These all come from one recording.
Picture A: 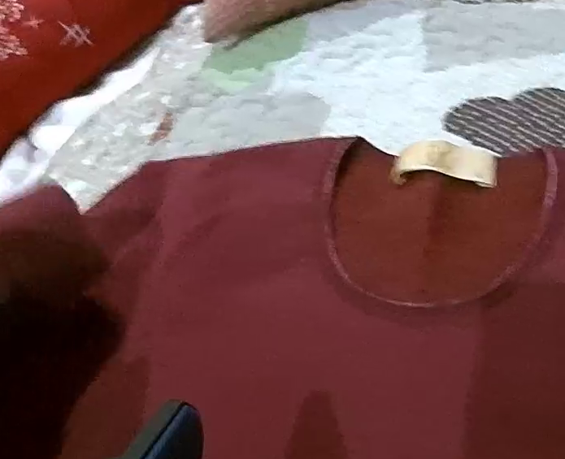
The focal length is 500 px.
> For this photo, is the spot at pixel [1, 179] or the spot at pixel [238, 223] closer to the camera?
spot at pixel [238, 223]
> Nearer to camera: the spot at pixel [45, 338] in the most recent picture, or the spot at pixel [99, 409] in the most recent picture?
spot at pixel [99, 409] in the most recent picture
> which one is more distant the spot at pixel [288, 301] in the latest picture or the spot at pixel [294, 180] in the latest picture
spot at pixel [294, 180] in the latest picture
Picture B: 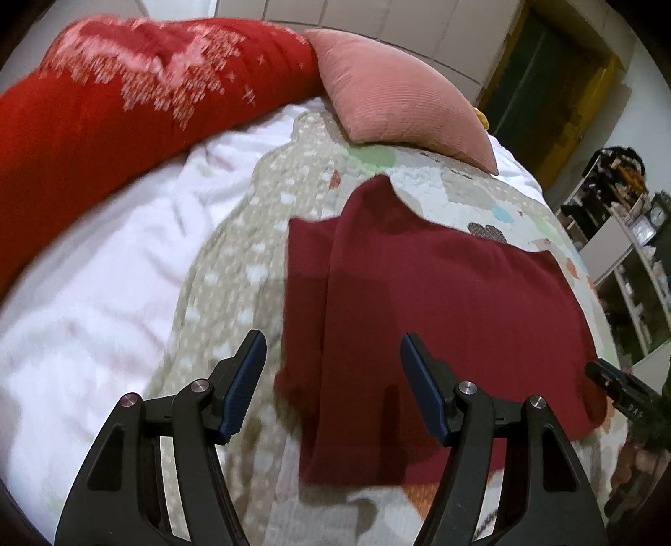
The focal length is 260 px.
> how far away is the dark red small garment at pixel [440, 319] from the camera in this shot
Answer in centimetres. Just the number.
18.4
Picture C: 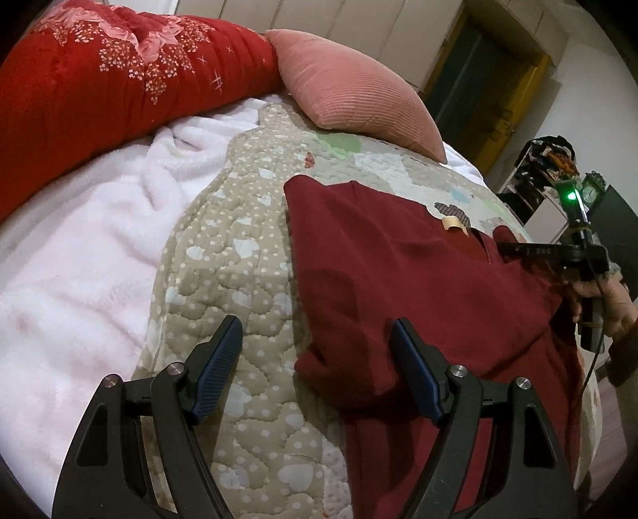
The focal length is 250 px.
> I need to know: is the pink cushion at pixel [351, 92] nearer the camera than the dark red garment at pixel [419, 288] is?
No
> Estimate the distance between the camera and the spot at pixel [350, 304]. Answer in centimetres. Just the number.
11.7
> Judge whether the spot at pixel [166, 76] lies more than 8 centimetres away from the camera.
Yes
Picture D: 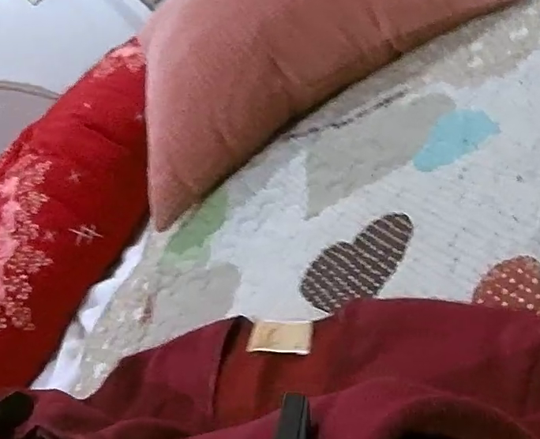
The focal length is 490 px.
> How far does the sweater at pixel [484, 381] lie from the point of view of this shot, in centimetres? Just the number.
16.3
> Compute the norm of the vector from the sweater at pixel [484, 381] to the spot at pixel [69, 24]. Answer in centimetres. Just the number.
217.1
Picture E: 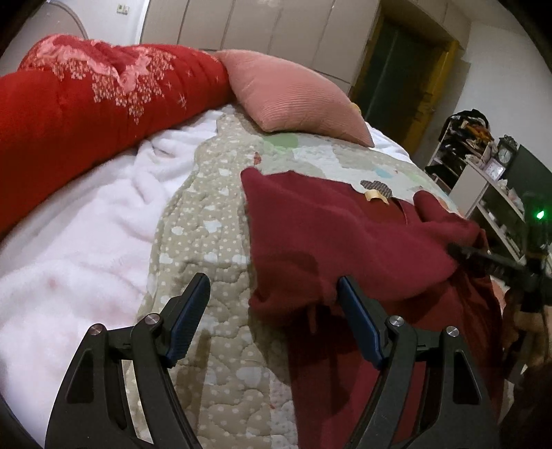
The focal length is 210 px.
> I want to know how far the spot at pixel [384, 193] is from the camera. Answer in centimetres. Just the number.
35.4
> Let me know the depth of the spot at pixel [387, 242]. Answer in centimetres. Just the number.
18.0
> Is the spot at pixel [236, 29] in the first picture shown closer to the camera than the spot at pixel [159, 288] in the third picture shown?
No
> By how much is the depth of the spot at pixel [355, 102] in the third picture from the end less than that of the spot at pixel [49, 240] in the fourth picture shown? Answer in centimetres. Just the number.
24.6
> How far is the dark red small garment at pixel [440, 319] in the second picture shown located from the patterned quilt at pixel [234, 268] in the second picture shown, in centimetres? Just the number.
16.3
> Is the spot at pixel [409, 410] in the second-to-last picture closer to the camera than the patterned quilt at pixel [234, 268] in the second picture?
Yes
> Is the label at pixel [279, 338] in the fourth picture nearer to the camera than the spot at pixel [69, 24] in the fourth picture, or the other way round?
label at pixel [279, 338] in the fourth picture
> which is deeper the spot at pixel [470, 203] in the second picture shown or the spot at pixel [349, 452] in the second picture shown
spot at pixel [470, 203] in the second picture shown
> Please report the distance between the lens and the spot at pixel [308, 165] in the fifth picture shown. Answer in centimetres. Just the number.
35.6
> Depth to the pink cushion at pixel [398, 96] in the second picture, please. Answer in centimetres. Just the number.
31.8
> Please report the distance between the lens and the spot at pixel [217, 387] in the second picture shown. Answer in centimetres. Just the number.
7.4
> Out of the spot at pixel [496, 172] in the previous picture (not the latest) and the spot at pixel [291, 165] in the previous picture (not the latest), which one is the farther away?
spot at pixel [291, 165] in the previous picture (not the latest)
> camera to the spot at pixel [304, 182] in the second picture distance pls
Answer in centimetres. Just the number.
27.3
